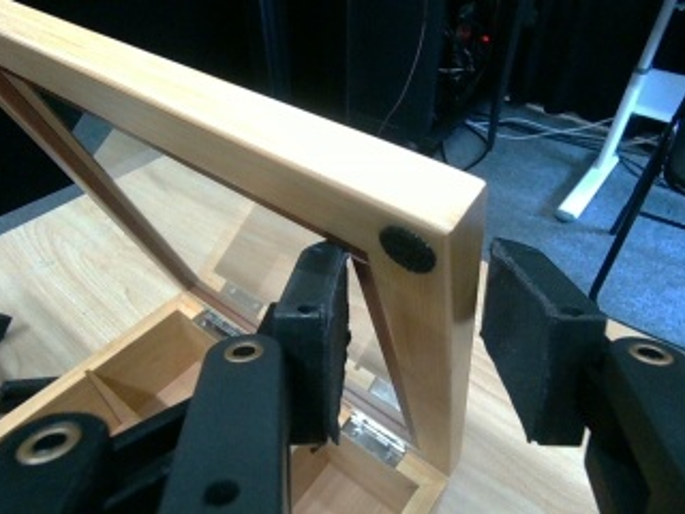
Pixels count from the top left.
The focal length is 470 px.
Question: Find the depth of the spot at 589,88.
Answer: About 1.78 m

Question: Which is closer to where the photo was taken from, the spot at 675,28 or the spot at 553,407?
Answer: The spot at 553,407

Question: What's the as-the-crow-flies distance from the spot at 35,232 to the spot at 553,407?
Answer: About 0.58 m

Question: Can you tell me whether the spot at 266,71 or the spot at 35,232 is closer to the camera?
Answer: The spot at 35,232

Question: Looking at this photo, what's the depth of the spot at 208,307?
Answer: About 0.34 m

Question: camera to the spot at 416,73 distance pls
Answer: About 1.48 m

